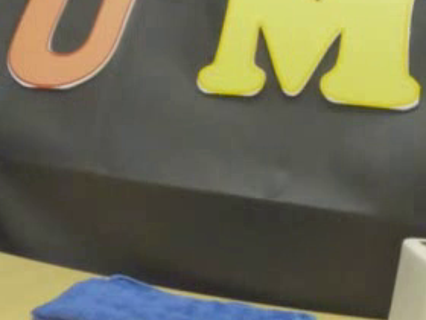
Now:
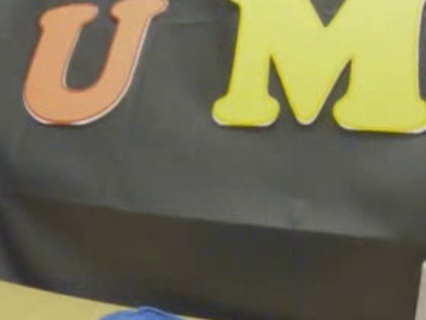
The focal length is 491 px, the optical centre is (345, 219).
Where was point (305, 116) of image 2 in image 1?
[291, 88]
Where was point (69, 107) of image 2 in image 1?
[53, 71]
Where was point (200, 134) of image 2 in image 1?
[184, 102]
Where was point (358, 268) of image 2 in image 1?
[337, 244]
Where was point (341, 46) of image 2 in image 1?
[332, 20]
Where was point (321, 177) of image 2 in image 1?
[304, 150]
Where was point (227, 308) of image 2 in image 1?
[201, 281]
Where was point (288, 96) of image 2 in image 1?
[275, 67]
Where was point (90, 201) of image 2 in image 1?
[68, 168]
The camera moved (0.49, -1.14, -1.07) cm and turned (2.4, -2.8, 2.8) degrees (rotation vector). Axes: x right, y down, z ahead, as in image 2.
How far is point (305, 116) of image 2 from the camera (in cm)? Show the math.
In image 1: (291, 88)
Lens distortion: too large to triangulate
Depth ≈ 75.9 cm
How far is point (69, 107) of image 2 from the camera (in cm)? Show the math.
In image 1: (53, 71)
Lens distortion: too large to triangulate
Depth ≈ 82.4 cm
